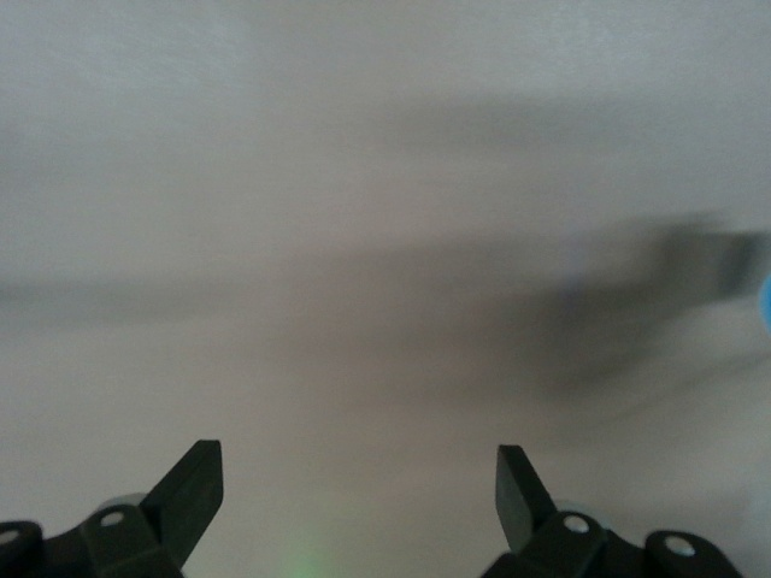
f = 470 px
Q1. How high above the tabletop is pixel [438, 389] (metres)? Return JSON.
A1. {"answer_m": 0.000}

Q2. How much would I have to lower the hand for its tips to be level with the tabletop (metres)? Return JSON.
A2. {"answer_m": 0.209}

